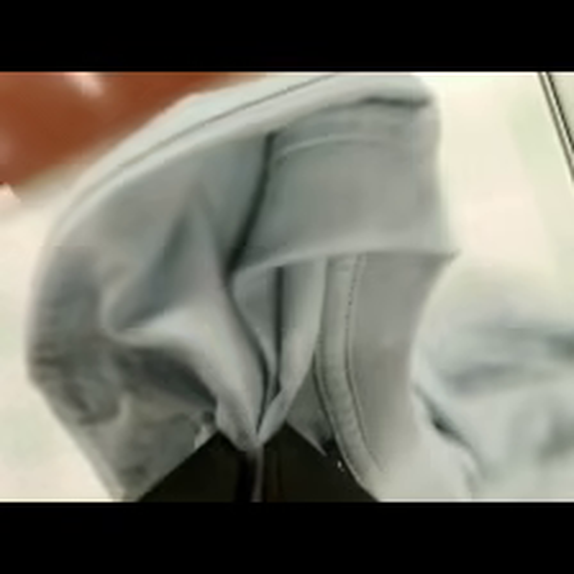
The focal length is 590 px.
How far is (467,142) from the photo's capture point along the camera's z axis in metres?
0.369

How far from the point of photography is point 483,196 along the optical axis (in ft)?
1.203

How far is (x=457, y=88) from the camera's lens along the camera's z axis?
37.1 centimetres

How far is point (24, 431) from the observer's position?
43.6 cm

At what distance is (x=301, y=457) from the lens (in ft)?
0.514

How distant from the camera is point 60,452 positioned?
0.425 meters

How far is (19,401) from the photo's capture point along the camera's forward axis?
437mm

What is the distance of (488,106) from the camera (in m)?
0.366
